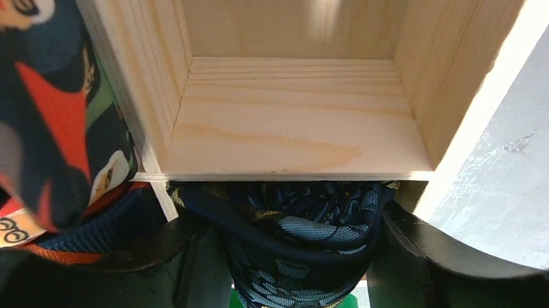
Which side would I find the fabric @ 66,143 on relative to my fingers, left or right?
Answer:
left
